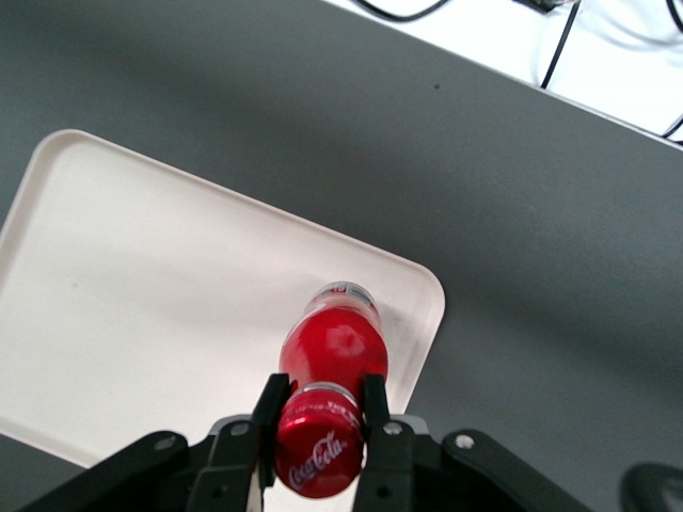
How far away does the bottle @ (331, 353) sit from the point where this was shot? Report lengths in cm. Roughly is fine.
around 15 cm
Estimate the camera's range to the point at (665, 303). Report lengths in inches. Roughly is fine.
around 14 in
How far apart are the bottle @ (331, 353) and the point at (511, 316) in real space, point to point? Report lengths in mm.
around 253 mm
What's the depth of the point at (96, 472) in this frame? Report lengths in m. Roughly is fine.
around 0.09 m
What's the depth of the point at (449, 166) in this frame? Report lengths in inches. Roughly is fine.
around 14 in
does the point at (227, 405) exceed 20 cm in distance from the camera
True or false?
true
